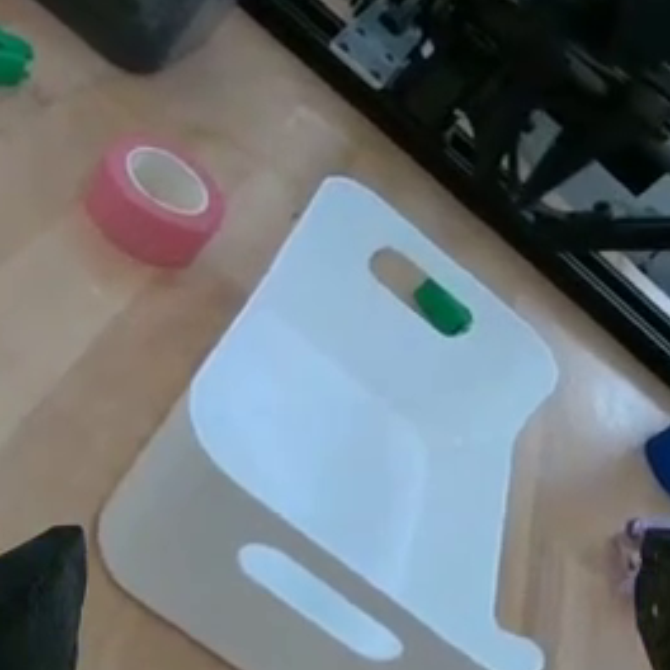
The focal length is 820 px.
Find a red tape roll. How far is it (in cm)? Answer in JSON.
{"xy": [156, 201], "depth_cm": 36.6}
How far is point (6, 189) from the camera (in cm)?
35.2
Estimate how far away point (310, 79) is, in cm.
60.6
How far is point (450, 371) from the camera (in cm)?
39.8
